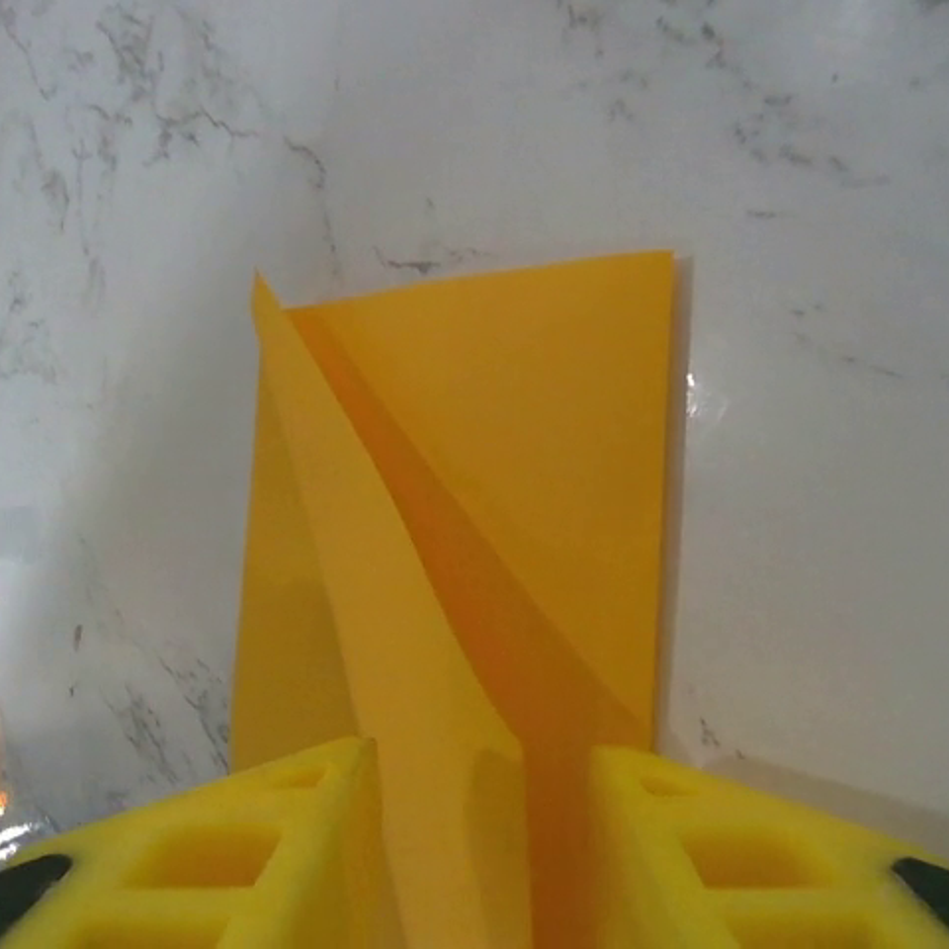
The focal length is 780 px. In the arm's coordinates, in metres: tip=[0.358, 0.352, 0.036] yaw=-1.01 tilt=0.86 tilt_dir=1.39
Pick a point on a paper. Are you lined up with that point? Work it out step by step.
Paper: at (503, 435)
Where the gripper would land if lowered straight down: (571, 753)
Error right in the image ≈ -0.011 m
Error up in the image ≈ 0.045 m
Image right, in the arm's axes = (cos(yaw), sin(yaw)) = (cos(-1.01), sin(-1.01)) = (0.532, -0.847)
Image up, in the arm's axes = (-sin(yaw), cos(yaw)) = (0.847, 0.532)
Move = error right · image right + error up · image up = -0.011 · (0.532, -0.847) + 0.045 · (0.847, 0.532) = (0.032, 0.033) m
Goal = tip + move = (0.358, 0.352) + (0.032, 0.033) = (0.390, 0.385) m
Length of the move = √(0.032² + 0.033²) = 0.046 m
Lined up (within 0.02 m)? 0.046 ≥ 0.02, so no
